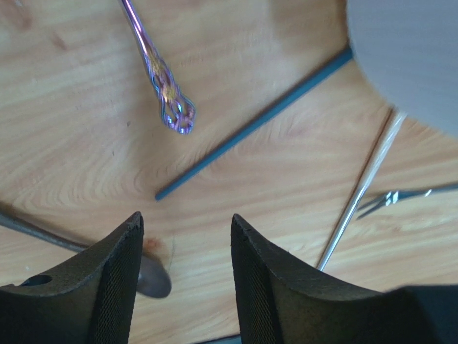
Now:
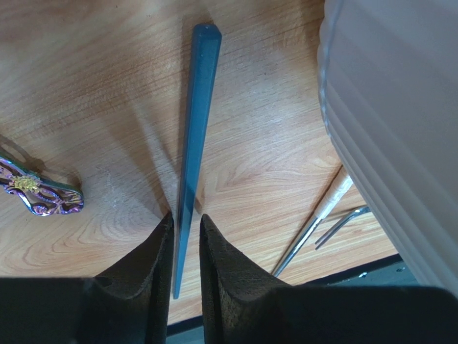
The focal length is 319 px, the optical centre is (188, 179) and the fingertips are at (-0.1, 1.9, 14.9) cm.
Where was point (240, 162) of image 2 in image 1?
[296, 112]
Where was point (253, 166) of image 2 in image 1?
[306, 119]
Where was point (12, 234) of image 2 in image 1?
[138, 148]
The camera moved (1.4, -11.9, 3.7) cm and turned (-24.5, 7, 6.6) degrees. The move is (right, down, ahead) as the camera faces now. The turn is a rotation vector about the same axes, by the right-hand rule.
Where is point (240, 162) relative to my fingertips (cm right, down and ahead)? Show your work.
In image 1: (296, 112)
Lens distortion: small
With the camera's turn undone = (296, 112) rotated by (24.5, -7, -6.6) degrees = (253, -63)
Disparity in y = -63 − 162 = -225 px
Pixels from centre = -63 − 179 = -242 px
Depth = (focal length × move down − pixels from centre × move ahead) / disparity = (319 × (-11.9) − (-242) × 3.7) / (-225) = (-3796.1 − (-895.4)) / (-225) = -2900.7 / (-225) = 12.9 cm
Right of the camera = (x − centre x) × depth / focal length = (240 − 188) × 12.9 / 319 = 2.1 cm
Down from the camera = (y − centre y) × depth / focal length = (162 − 179) × 12.9 / 319 = -0.7 cm
Offset = (right, down, depth) − fingertips = (2.1, -0.7, 12.9) − (-0.1, 1.9, 14.9) = (2.2, -2.6, -2.0) cm
Between the fingers? no
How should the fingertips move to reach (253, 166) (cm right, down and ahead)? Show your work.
In image 1: (306, 119)
Lens distortion: small
With the camera's turn undone = (306, 119) rotated by (24.5, -7, -6.6) degrees = (265, -54)
Disparity in y = -54 − 166 = -220 px
Pixels from centre = -54 − 179 = -233 px
Depth = (focal length × move down − pixels from centre × move ahead) / disparity = (319 × (-11.9) − (-233) × 3.7) / (-220) = (-3796.1 − (-862.1)) / (-220) = -2934 / (-220) = 13.3 cm
Right of the camera = (x − centre x) × depth / focal length = (253 − 188) × 13.3 / 319 = 2.7 cm
Down from the camera = (y − centre y) × depth / focal length = (166 − 179) × 13.3 / 319 = -0.5 cm
Offset = (right, down, depth) − fingertips = (2.7, -0.5, 13.3) − (-0.1, 1.9, 14.9) = (2.8, -2.4, -1.6) cm
Between the fingers? no
